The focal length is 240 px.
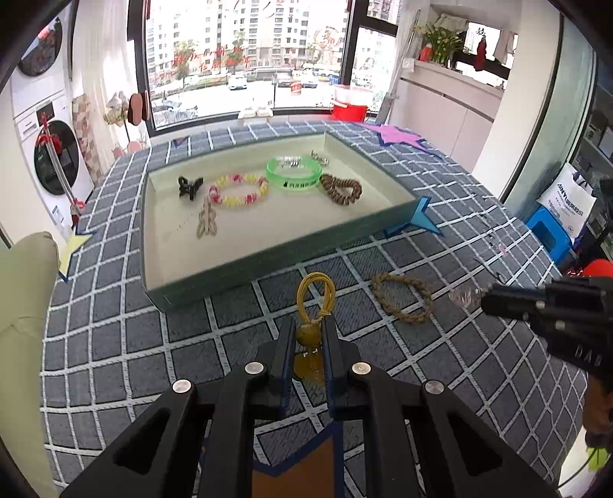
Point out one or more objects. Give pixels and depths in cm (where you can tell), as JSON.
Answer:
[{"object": "yellow cord charm", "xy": [314, 307]}, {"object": "tray", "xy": [245, 264], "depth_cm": 17.5}, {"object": "checked cloth", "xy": [114, 344], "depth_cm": 14.0}, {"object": "braided rope ring", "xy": [402, 297]}]

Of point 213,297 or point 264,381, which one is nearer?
point 264,381

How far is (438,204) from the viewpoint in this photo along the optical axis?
0.30 meters

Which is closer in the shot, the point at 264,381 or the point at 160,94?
the point at 264,381

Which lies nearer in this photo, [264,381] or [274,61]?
[264,381]

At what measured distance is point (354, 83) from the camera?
5.588ft

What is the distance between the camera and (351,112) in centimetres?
163.8

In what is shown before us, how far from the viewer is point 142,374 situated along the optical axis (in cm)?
13.1

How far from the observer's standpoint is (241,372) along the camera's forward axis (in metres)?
0.08

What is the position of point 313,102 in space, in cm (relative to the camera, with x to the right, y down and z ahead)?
(4.1, -145.4, 180.6)

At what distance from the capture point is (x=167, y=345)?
150 mm

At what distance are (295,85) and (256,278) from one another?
212.4cm

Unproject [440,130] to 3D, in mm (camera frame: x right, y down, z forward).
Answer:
(1020, -1017, 1422)

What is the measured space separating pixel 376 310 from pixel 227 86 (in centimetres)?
209.8

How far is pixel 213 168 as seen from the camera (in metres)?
0.29

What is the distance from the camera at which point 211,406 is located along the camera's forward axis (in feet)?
0.21

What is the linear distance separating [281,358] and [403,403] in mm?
49

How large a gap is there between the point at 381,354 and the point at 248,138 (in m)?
0.41
